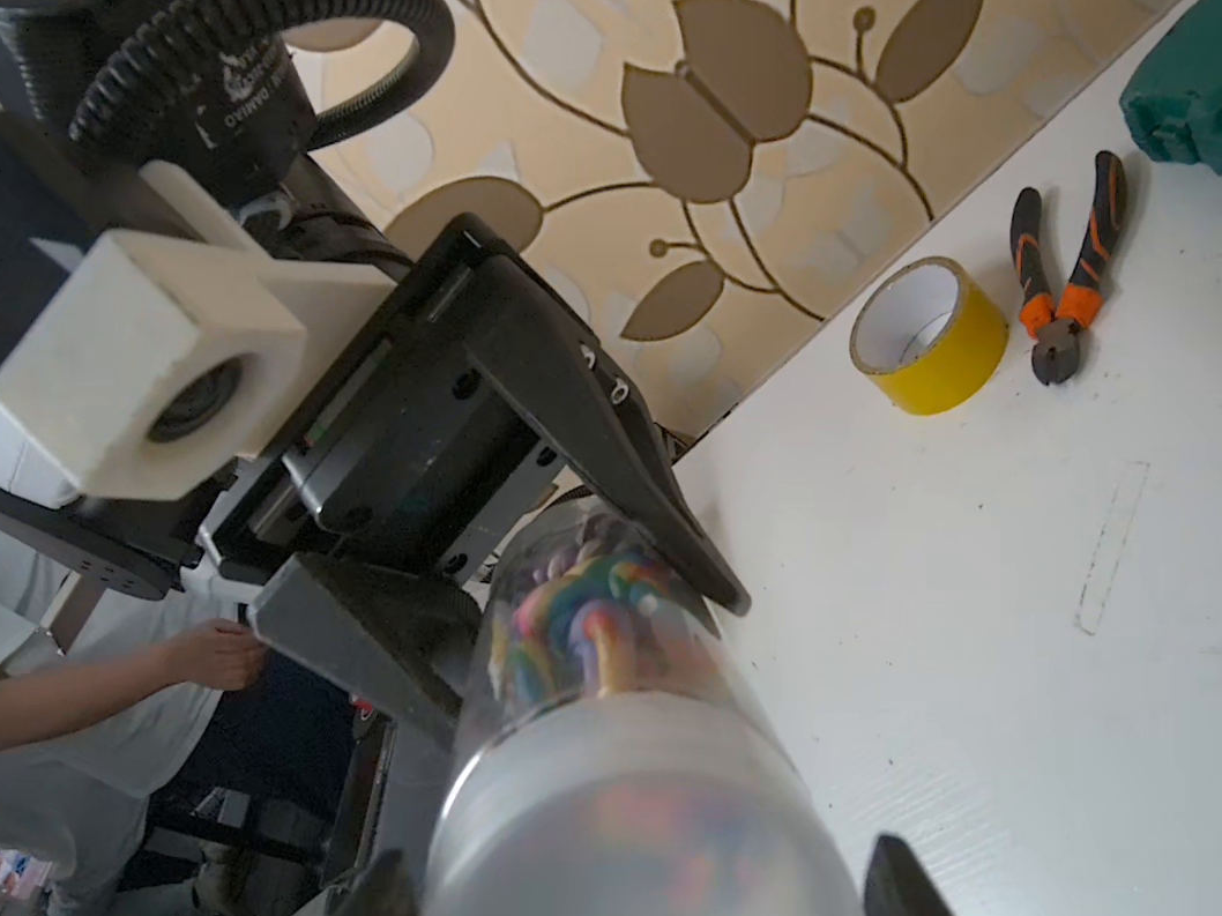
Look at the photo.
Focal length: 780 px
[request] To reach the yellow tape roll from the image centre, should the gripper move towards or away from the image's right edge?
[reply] towards
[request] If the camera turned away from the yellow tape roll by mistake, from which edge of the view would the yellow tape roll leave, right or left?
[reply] right
